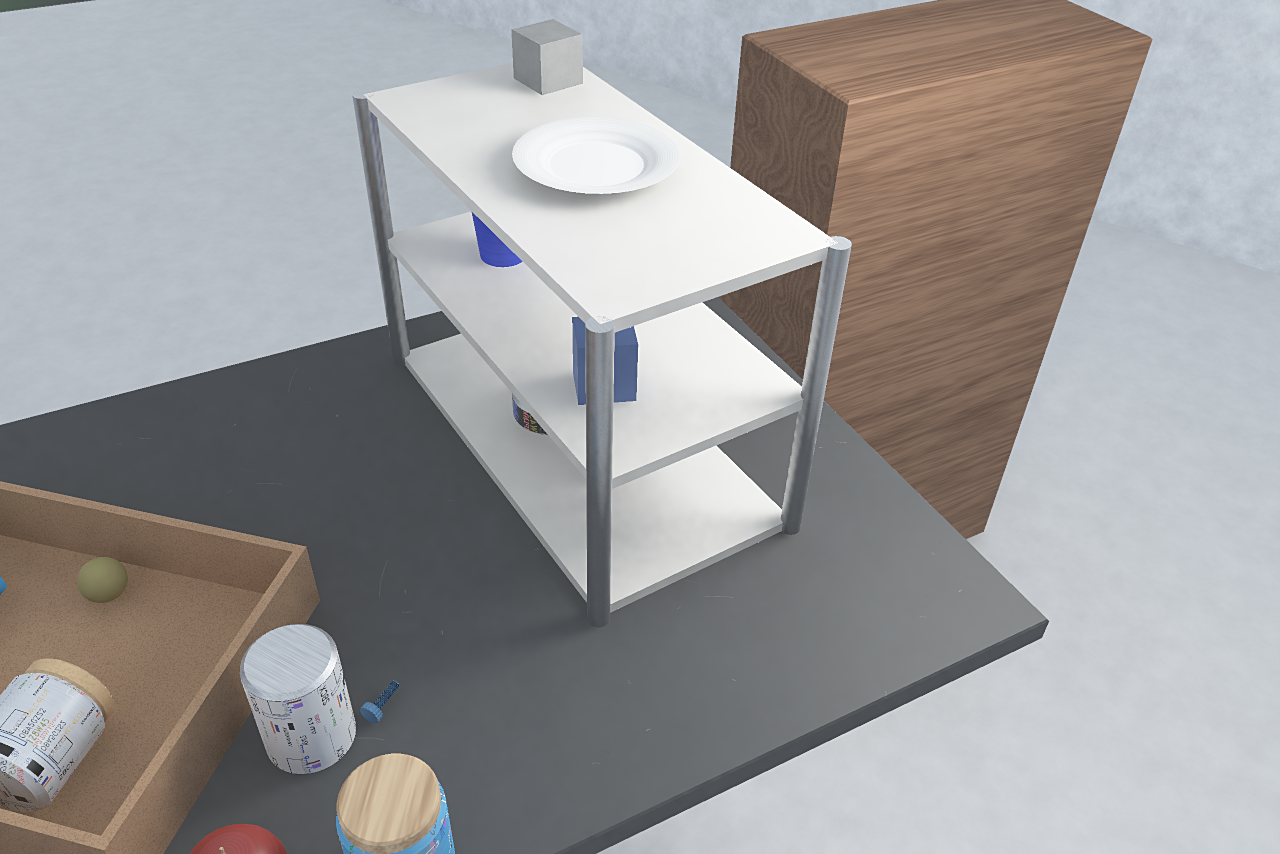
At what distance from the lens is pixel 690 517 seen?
3.613 ft

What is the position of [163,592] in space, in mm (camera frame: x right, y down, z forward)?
(-454, 158, 1018)

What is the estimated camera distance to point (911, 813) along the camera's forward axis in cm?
176.2

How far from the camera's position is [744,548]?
108.6 cm

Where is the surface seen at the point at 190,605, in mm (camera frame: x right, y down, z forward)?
(-424, 168, 1008)

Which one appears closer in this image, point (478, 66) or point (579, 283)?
point (579, 283)

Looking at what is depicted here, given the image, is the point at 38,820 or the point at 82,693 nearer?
the point at 38,820

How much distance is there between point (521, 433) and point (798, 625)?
0.381 metres

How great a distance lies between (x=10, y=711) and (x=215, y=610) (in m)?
0.206

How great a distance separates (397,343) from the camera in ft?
4.189

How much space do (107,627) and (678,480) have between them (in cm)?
57.0

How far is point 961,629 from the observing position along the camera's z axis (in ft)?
3.332

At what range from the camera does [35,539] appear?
1.058m

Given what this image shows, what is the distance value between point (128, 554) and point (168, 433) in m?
0.201

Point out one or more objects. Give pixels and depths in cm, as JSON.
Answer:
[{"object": "jar", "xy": [47, 730], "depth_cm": 82.3}, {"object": "bolt", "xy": [374, 709], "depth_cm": 90.9}]

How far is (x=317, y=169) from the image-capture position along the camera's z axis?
3.393 metres

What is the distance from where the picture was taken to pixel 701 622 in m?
1.013

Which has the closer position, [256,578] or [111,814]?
[111,814]
